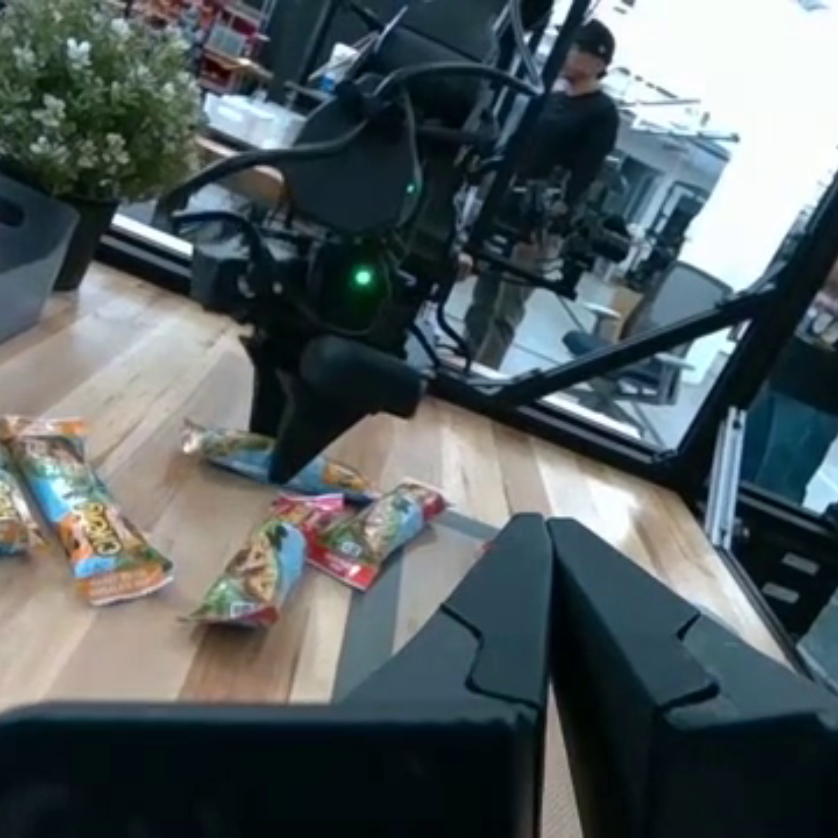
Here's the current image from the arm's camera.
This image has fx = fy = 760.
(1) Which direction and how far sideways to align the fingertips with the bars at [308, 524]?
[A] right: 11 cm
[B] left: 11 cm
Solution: [B]
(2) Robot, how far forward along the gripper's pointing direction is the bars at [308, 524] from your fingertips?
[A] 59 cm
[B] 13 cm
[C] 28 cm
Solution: [C]
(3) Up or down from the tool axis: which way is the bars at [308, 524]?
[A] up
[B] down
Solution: [B]
